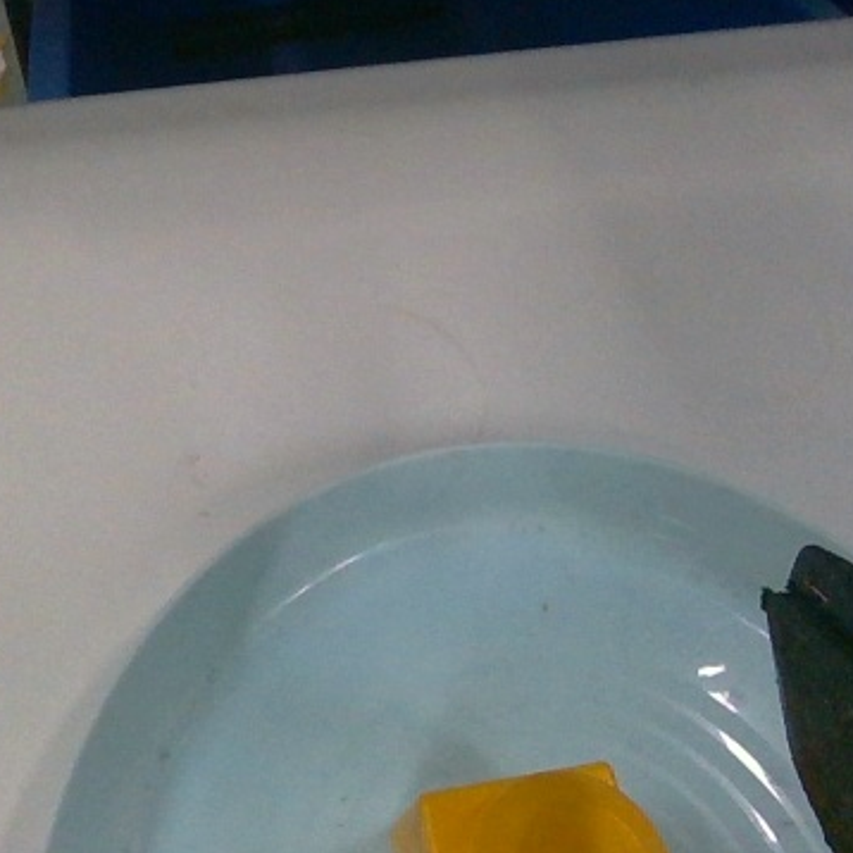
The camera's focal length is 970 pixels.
Q1. Find the left/right offset of the orange-yellow block at (553,849) relative to the tips of the gripper.
A1. Right by 2.6 centimetres

Q2. In the wrist image, what vertical offset does the orange-yellow block at (553,849) have from the end effector's pointing axis?
A2. Down by 4.5 centimetres

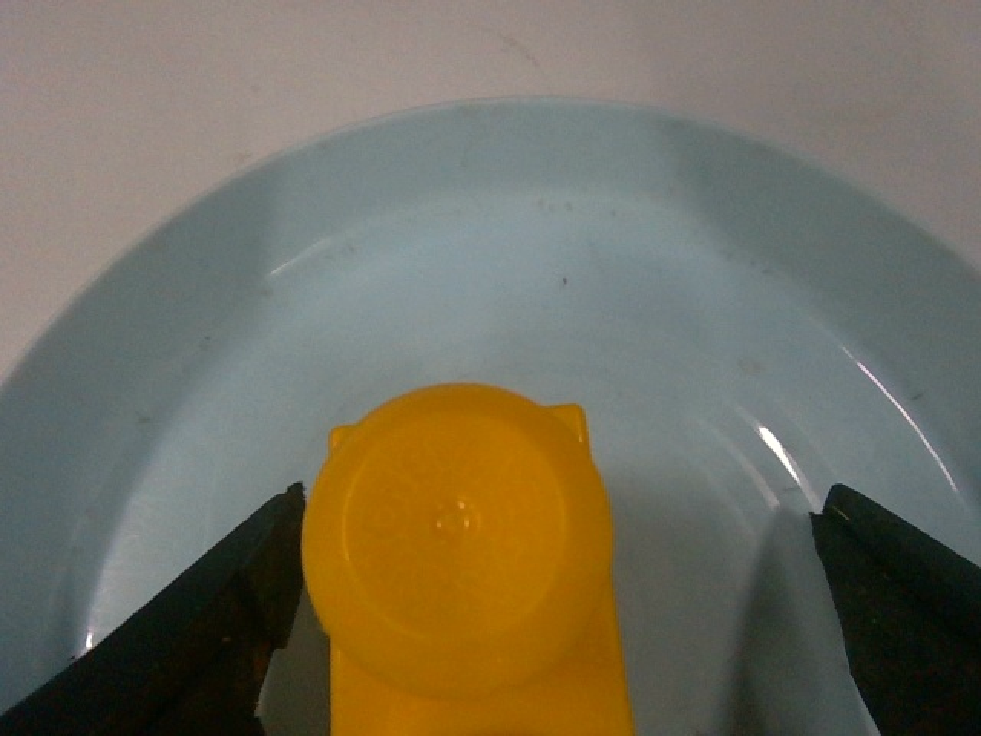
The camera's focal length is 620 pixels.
Q3. Find the left/right offset of the orange-yellow block at (457,529) relative to the tips of the gripper.
A3. Left by 1.3 centimetres

